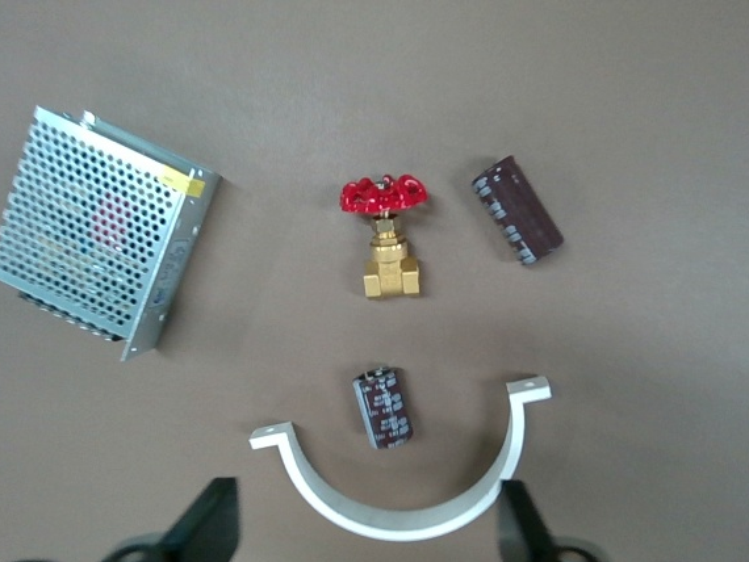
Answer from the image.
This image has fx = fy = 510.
gripper pushed 8 centimetres where it points... still short of the red handle at pixel (385, 197)? True or false?
Answer:
True.
Please report the distance between the fingertips and the white bracket at pixel (396, 524). No need to be exact. Write numbers in words.
Answer:
Twenty centimetres.
Verify: TCP axis passes within 4.8 centimetres of the red handle at pixel (385, 197). True or false?
Answer:
False.
